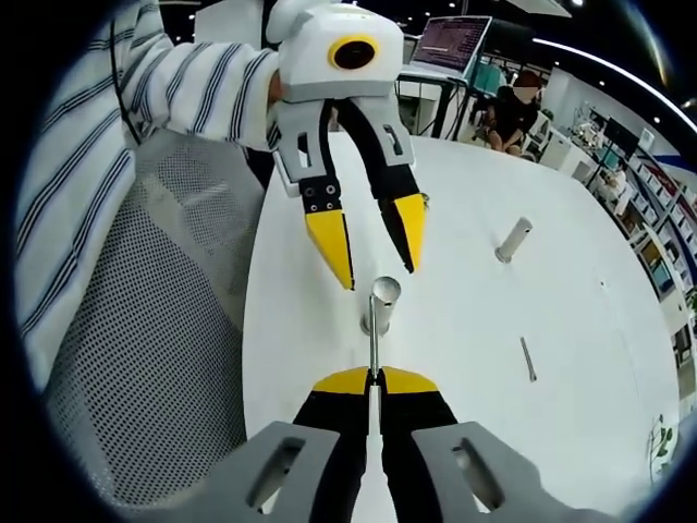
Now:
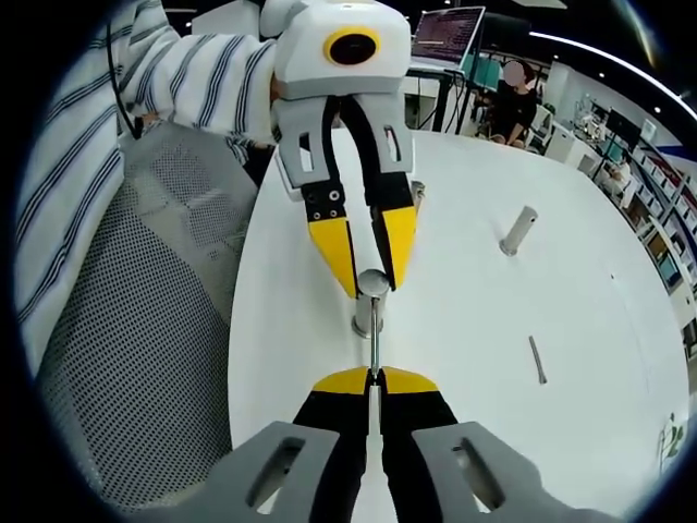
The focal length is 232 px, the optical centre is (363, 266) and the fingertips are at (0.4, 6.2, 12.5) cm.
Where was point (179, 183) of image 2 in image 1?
[187, 184]
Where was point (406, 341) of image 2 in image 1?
[407, 343]
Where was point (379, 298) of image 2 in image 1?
[390, 303]
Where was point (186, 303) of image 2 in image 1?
[195, 301]
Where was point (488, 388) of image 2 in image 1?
[482, 386]
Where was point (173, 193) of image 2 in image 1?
[182, 193]
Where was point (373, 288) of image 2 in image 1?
[385, 294]
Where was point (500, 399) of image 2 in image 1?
[494, 396]
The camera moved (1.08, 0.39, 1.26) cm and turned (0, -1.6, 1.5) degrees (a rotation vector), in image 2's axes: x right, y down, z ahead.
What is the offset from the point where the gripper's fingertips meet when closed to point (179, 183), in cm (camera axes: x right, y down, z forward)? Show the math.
Match in image 1: (187, 184)
Lens distortion: too large to triangulate
Estimated depth: about 17.2 cm
Right of the camera: about -19.2 cm
Down from the camera: about -8.6 cm
From the fingertips = (right, down, depth) - fingertips = (-19.2, -8.6, 17.2) - (0.4, 6.2, 12.5) = (-19.6, -14.8, 4.7) cm
If I closed now, would that point be between the fingertips? no
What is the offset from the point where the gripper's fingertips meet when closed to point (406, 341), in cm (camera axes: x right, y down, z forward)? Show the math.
Match in image 1: (407, 343)
Lens distortion: small
Corrected for the turn = (407, 343) rotated by (0, 1.6, -1.5) degrees = (416, 342)
Shift in x = 416 - 406 = 10 px
Pixels from centre = 416 - 363 = 53 px
Depth = (focal length * move right - pixels from centre * move ahead) / shift = (232 * 1.08 - 53 * 1.26) / 10 = (250.56 - 66.78) / 10 = 183.78 / 10 = 18.4 cm
Right of the camera: about 3.6 cm
Down from the camera: about 6.3 cm
From the fingertips = (right, down, depth) - fingertips = (3.6, 6.3, 18.4) - (0.4, 6.2, 12.5) = (3.2, 0.1, 5.9) cm
If I closed now, would that point be between the fingertips? no
